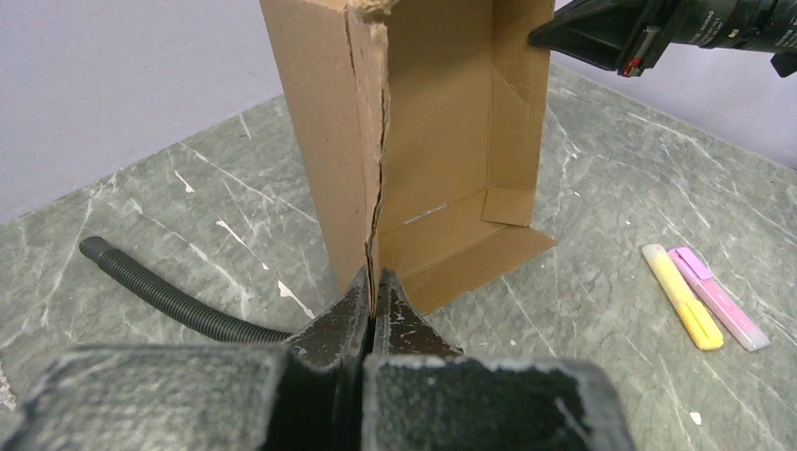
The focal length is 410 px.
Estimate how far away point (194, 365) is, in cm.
3.3
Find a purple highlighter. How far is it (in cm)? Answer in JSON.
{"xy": [695, 272], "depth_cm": 41.8}
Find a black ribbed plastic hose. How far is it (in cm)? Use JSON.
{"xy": [220, 326], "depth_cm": 35.5}
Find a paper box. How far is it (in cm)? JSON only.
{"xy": [414, 75], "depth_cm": 37.1}
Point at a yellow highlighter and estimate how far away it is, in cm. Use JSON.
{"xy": [701, 326], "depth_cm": 38.0}
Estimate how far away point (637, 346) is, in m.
0.382
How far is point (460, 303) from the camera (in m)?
0.405
